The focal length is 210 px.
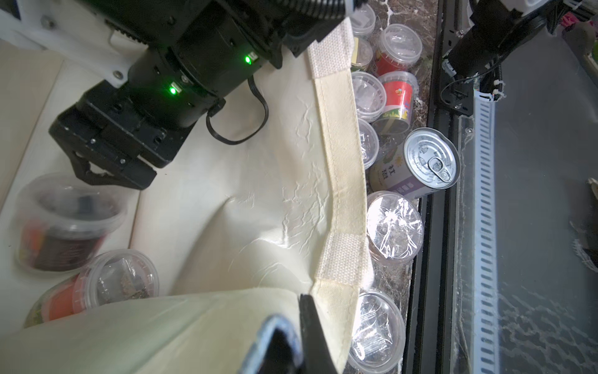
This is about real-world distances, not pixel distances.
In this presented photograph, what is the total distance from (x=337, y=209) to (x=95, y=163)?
182mm

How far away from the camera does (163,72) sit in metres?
0.124

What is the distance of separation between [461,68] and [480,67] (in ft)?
0.088

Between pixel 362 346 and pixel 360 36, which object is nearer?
pixel 362 346

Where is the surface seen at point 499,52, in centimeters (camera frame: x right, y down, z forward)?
(32.3, -19.9, 33.1)

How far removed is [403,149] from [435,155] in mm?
44

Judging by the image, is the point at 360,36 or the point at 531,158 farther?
the point at 531,158

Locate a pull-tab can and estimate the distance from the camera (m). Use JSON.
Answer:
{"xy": [430, 161], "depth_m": 0.252}

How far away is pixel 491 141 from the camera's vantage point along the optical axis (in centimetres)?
38.1

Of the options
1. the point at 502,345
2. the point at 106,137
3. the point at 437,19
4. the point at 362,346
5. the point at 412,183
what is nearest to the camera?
the point at 106,137

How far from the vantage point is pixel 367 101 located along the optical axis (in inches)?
11.22

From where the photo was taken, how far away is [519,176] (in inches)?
14.46

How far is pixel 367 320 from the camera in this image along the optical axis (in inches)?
8.11

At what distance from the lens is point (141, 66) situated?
0.413ft

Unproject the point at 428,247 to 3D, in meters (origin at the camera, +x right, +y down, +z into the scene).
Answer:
(0.193, 0.084, 0.305)

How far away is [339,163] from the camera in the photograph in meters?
0.180

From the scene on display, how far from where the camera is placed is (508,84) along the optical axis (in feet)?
1.423

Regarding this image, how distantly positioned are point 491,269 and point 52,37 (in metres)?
0.504
